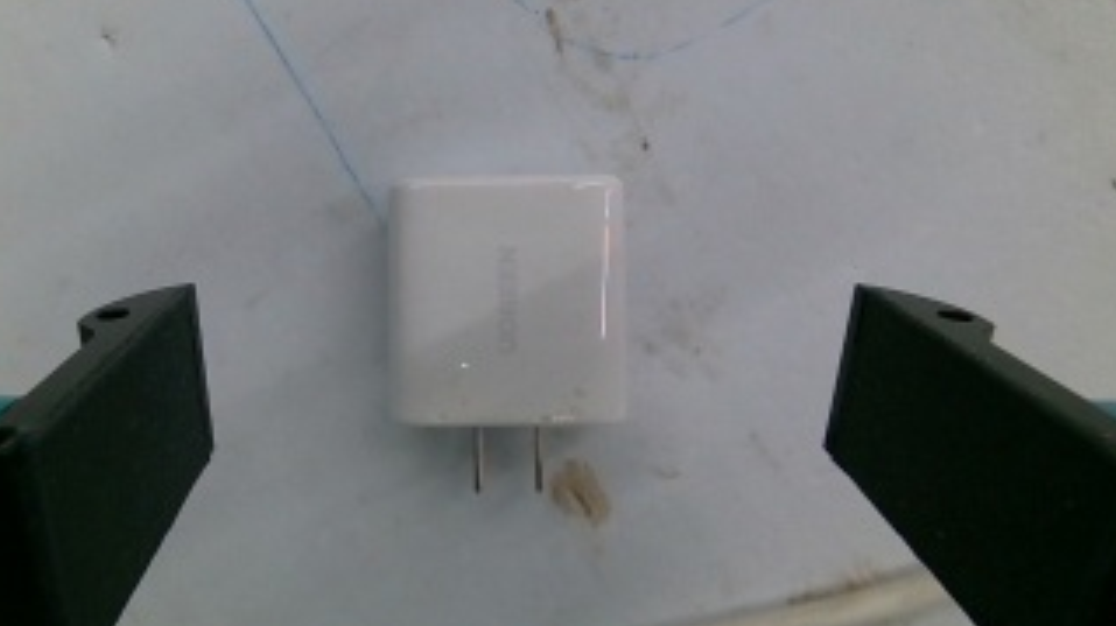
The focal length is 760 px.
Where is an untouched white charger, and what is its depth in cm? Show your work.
Pixel: (505, 243)
Endpoints: (507, 176), (507, 424)
Size in the image = 424 - 176 = 248 px
Physical size ≈ 4.8 cm
Distance = focal length * physical size / size in the image = 760 * 4.8 / 248 = 14.7 cm
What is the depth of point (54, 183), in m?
0.179
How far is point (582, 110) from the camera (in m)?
0.174
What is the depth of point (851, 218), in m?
0.171
